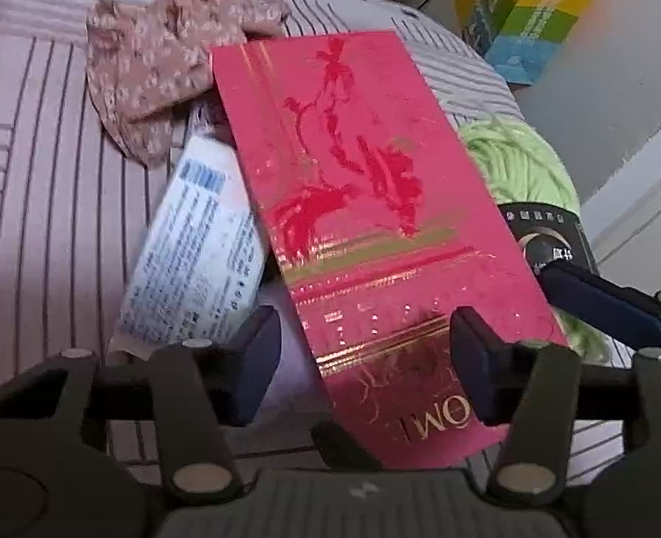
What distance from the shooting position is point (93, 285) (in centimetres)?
18.5

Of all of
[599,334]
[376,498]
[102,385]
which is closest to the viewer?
[376,498]

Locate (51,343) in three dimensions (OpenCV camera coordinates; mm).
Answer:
(-93, 28, 168)

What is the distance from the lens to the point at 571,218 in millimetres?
212

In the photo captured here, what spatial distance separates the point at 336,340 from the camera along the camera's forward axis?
0.547 feet

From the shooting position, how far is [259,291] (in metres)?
0.187

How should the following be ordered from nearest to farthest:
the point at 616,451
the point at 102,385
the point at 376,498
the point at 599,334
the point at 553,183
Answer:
the point at 376,498, the point at 102,385, the point at 599,334, the point at 553,183, the point at 616,451

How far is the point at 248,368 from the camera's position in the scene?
0.113 metres

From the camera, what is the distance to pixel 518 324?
0.593 feet

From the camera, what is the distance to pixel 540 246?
0.651 feet

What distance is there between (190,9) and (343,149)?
9.4 centimetres

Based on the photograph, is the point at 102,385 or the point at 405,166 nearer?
the point at 102,385

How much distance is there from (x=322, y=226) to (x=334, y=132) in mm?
40

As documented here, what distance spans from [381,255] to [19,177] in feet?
0.466

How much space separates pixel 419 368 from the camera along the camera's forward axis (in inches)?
6.60

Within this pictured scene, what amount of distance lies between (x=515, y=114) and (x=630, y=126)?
29.4cm

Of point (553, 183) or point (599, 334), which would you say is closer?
point (599, 334)

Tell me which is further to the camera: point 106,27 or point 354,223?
point 106,27

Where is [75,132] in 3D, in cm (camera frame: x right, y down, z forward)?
(-10.9, -5.5, 21.2)

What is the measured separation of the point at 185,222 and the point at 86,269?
0.145ft

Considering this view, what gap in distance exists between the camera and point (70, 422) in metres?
0.074

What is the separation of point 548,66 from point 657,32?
0.185m

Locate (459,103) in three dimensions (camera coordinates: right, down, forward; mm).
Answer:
(88, -111, 357)
